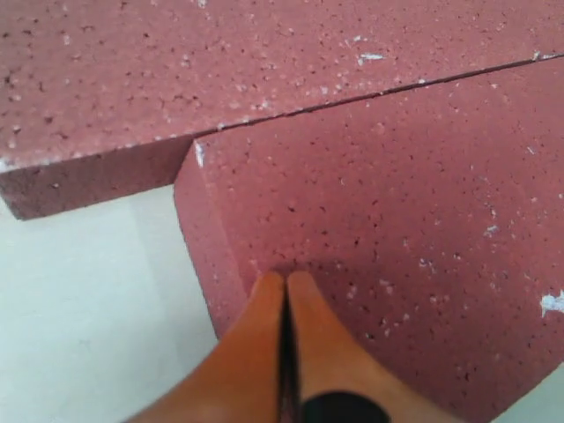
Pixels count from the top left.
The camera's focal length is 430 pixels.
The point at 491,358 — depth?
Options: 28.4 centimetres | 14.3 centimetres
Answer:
14.3 centimetres
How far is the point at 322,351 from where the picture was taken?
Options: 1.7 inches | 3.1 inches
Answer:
3.1 inches
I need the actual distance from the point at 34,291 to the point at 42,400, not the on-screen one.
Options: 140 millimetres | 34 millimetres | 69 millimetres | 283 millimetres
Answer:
34 millimetres
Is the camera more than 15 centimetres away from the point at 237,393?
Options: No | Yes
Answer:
No
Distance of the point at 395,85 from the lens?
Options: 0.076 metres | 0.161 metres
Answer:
0.161 metres
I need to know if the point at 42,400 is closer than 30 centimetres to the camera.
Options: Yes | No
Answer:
Yes
